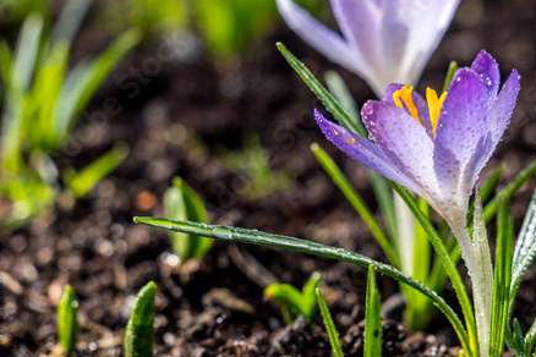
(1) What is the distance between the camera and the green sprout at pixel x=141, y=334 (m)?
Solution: 0.285 meters
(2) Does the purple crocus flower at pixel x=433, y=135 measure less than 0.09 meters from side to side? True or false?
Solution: true
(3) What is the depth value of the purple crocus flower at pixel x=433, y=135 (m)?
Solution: 0.251 meters
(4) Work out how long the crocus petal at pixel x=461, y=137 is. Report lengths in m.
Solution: 0.031 meters
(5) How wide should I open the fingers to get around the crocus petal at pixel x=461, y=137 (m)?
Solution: 0.012 meters
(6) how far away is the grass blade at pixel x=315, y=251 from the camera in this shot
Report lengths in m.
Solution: 0.248 meters
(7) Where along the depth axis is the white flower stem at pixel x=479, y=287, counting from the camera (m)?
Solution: 0.253 meters
